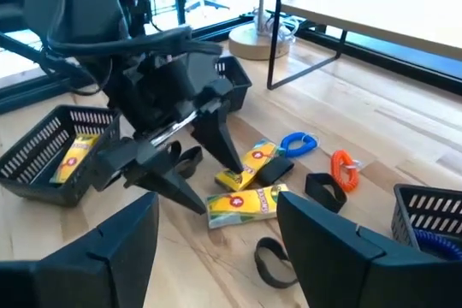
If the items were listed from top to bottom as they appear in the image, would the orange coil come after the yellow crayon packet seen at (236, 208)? No
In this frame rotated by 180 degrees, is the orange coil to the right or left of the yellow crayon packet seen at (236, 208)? Left
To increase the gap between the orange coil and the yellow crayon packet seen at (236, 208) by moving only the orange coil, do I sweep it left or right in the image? Right
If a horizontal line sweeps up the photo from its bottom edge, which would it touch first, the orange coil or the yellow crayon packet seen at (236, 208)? The yellow crayon packet
